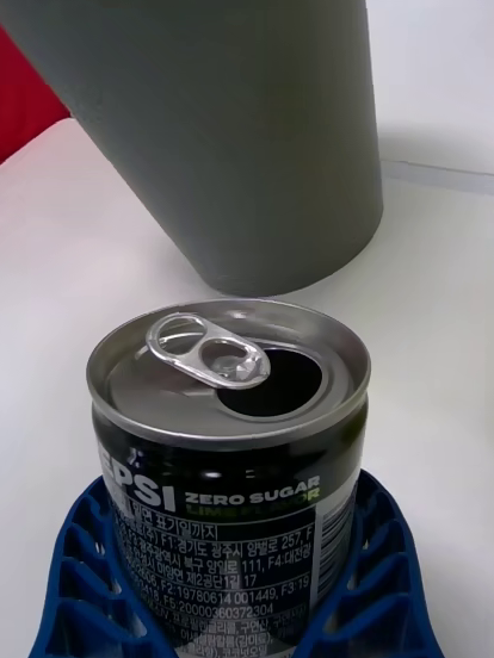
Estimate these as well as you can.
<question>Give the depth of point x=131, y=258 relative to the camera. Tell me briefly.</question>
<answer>Point x=131, y=258 sits 0.428 metres from the camera.</answer>
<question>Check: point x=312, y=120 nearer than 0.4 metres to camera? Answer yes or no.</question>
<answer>yes</answer>
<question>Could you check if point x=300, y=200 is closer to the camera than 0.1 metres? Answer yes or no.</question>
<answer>no</answer>
